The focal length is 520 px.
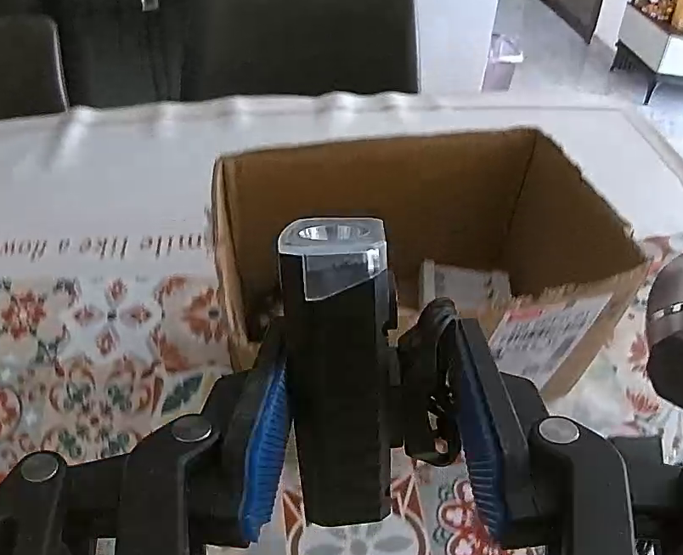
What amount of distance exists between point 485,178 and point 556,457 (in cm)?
33.2

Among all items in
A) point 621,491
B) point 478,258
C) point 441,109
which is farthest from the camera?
point 441,109

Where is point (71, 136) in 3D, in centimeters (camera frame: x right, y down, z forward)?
(-35.1, -16.9, 59.1)

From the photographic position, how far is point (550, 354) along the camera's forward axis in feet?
0.996

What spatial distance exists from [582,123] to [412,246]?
15.74 inches

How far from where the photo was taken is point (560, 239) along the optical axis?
1.169ft

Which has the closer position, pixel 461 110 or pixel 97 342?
pixel 97 342

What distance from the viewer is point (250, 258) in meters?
0.390

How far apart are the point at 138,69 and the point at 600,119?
144.2cm

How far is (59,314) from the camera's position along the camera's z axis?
16.54 inches

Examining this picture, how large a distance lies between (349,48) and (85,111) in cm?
41.9

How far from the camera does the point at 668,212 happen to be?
1.735ft

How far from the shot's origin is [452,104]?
65.9 cm

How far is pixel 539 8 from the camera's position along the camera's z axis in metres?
2.993

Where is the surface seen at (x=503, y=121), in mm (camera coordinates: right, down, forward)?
(212, -201, 638)

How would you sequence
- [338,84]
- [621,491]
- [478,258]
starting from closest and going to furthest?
[621,491], [478,258], [338,84]

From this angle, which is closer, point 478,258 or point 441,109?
point 478,258

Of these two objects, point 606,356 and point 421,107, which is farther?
point 421,107

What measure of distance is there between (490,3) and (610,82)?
4.338 ft

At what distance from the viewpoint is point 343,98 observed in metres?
0.655

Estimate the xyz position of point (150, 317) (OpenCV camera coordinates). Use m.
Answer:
(-0.162, 0.037, 0.424)

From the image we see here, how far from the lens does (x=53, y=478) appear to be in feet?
0.229

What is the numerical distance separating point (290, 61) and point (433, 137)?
0.517 meters
